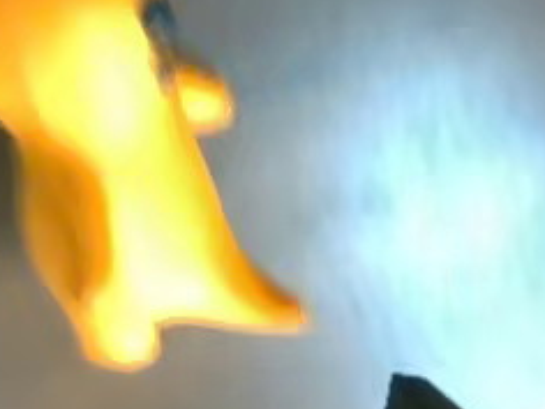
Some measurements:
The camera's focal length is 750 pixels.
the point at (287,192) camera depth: 297 mm.
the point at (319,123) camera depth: 289 mm.
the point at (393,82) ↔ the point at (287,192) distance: 58 mm.
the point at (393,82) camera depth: 292 mm.
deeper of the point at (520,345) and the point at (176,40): The point at (520,345).
